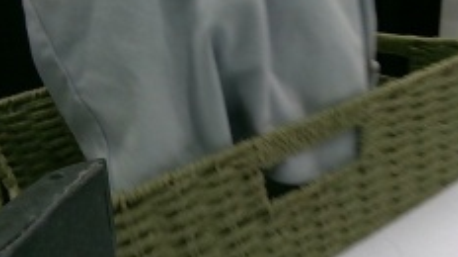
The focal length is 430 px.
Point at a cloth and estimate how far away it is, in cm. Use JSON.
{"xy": [202, 30], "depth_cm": 23.4}
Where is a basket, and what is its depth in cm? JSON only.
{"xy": [291, 238], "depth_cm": 29.0}
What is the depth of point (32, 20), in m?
0.22
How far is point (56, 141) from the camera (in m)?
0.43
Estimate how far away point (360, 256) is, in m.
0.32
